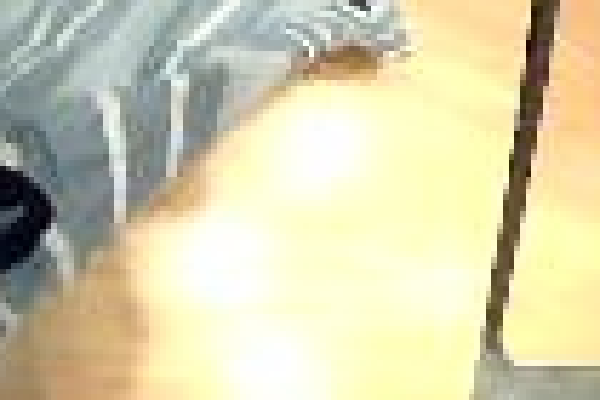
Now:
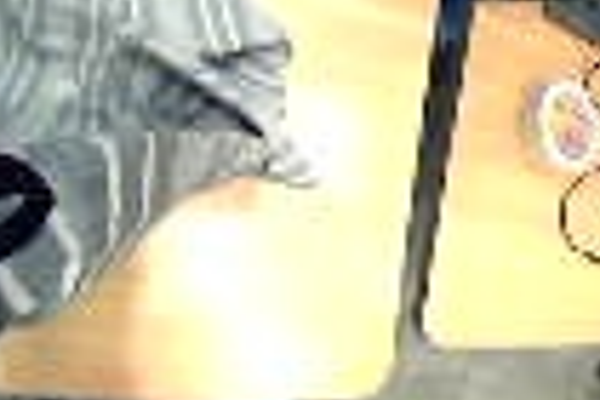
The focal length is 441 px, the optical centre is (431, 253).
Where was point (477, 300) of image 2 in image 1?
[559, 307]
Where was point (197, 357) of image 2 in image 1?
[210, 370]
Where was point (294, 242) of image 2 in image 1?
[362, 210]
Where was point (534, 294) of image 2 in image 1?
out of view
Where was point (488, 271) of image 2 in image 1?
[576, 274]
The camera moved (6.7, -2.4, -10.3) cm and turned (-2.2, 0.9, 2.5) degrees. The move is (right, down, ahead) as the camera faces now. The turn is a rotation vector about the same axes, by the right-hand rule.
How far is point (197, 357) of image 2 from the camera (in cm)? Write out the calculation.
In image 1: (210, 370)
Lens distortion: too large to triangulate
Depth by eye ≈ 30.9 cm
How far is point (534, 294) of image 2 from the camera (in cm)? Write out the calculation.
In image 1: out of view, so can't triangulate
Depth by eye ≈ 56.9 cm
